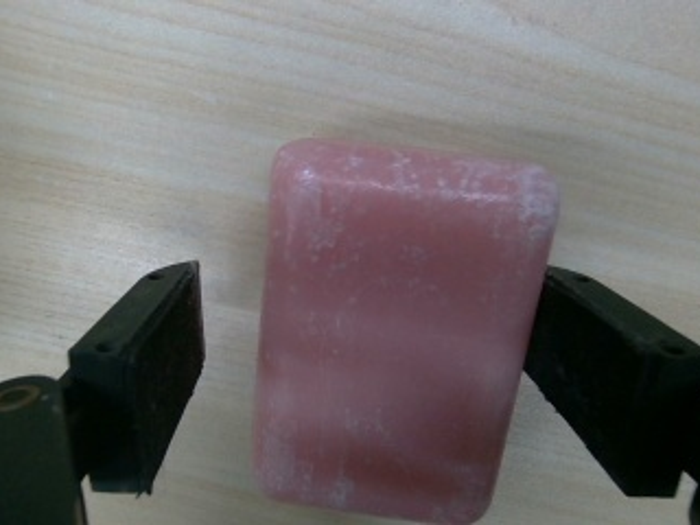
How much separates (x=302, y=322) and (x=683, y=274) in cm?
9.0

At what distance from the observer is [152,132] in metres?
0.11

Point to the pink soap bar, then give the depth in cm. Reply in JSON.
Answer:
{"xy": [403, 329], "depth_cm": 8.5}

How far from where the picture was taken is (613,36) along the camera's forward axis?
10.4cm

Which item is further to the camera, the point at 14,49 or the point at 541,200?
the point at 14,49

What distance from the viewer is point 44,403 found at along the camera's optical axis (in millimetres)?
59

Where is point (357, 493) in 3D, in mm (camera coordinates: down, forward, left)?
(48, 100, -1)

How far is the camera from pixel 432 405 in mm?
94

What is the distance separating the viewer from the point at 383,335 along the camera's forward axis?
90 mm

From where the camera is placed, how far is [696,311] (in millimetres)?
118

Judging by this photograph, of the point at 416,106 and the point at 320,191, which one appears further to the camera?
the point at 416,106

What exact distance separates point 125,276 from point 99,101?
43 millimetres

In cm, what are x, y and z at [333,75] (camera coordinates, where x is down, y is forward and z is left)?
(-4.2, 10.6, 0.4)

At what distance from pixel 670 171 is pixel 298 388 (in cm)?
9.4

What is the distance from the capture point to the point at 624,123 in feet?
0.35

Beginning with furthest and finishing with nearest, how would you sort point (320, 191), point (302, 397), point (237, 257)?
point (237, 257) → point (302, 397) → point (320, 191)

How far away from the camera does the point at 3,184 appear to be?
4.46 inches
